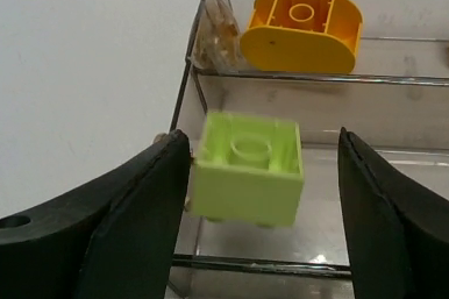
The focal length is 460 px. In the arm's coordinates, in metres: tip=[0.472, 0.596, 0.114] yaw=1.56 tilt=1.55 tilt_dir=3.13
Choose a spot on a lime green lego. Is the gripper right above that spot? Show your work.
Lime green lego: at (249, 178)
Going straight down, the gripper lands at: (262, 142)
Error right in the picture ≈ -0.003 m
Error up in the picture ≈ -0.017 m
Picture right, in the arm's axes = (cos(yaw), sin(yaw)) = (cos(1.56), sin(1.56)) = (0.011, 1.000)
Picture up, in the arm's axes = (-sin(yaw), cos(yaw)) = (-1.000, 0.011)
Move = error right × picture right + error up × picture up = -0.003 × (0.011, 1.000) + (-0.017) × (-1.000, 0.011) = (0.017, -0.003) m
Goal = tip + move = (0.472, 0.596) + (0.017, -0.003) = (0.489, 0.593) m
Length of the move = √(0.017² + (-0.003)²) = 0.017 m
Lined up (within 0.02 m)? 0.017 < 0.02, so yes
